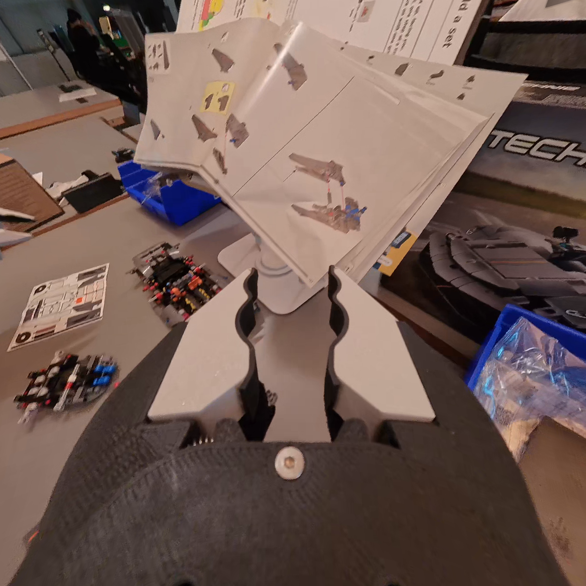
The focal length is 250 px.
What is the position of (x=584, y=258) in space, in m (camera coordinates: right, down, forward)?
(0.259, -0.030, 0.218)

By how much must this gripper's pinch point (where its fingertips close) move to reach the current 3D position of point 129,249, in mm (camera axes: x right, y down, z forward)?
(-375, -85, 409)

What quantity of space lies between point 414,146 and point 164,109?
382 millimetres

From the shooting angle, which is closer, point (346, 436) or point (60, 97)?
point (346, 436)

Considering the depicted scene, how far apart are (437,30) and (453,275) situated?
9.83 inches

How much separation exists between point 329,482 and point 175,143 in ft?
1.44

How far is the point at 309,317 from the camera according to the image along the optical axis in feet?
1.32

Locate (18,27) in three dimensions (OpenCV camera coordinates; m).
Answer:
(-4.936, -4.766, 4.415)

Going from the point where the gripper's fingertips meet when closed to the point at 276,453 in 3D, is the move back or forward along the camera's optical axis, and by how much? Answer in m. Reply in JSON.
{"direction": "back", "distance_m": 0.101}

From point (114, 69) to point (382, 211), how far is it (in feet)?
20.00

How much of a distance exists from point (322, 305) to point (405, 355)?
335 mm

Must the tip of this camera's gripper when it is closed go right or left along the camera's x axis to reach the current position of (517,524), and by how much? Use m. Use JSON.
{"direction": "right", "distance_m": 0.041}

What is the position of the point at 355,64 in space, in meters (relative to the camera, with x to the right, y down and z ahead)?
(0.066, -0.241, 0.260)

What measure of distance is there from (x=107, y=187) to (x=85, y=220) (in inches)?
4.27

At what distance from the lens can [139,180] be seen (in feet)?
2.14

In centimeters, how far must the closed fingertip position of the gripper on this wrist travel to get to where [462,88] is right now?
23.7

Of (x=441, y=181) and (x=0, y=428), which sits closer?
(x=441, y=181)

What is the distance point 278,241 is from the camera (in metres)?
0.28

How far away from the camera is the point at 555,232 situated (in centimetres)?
22.4

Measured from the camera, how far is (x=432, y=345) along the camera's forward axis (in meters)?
0.35

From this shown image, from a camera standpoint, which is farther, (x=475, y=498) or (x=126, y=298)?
(x=126, y=298)

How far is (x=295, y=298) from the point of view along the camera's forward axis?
42.5cm

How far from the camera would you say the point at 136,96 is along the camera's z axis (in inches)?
143.40

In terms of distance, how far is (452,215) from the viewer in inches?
11.08

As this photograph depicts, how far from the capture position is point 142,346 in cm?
39.7

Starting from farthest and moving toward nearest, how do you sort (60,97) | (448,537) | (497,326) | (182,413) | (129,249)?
(60,97)
(129,249)
(497,326)
(182,413)
(448,537)

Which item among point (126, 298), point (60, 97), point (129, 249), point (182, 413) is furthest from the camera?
point (60, 97)
